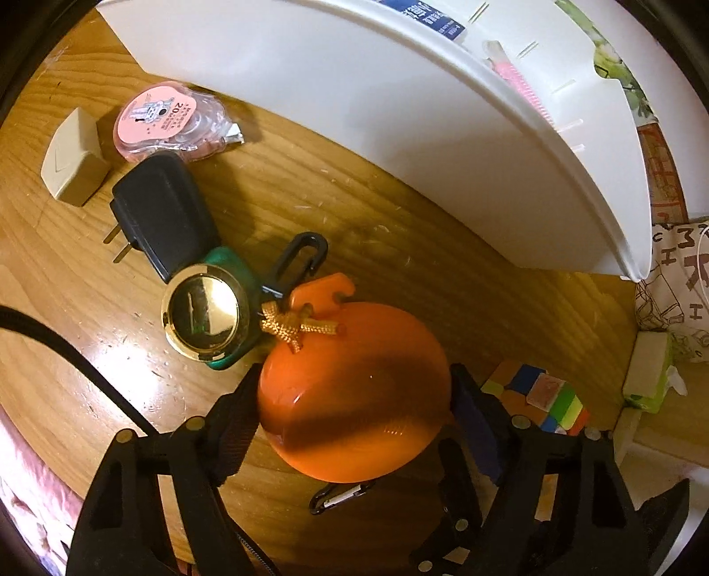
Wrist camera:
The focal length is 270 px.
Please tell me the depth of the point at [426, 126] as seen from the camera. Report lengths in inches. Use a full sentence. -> As far as I can tell, the point at [426, 126] is 2.9 inches from the camera.
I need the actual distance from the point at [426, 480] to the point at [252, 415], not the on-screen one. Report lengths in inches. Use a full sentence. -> The segment joining the point at [426, 480] and the point at [252, 415] has a length of 4.8 inches.
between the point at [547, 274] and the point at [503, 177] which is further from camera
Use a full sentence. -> Seen from the camera, of the point at [547, 274] and the point at [503, 177] the further one is the point at [547, 274].
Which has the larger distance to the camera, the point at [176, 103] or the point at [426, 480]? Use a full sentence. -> For the point at [176, 103] versus the point at [426, 480], the deeper object is the point at [426, 480].
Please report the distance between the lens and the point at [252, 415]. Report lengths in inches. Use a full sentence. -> The distance between the lens and the point at [252, 415] is 3.4 inches.
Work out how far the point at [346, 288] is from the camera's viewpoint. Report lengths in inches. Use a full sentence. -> The distance from the camera to the point at [346, 288] is 3.4 inches.
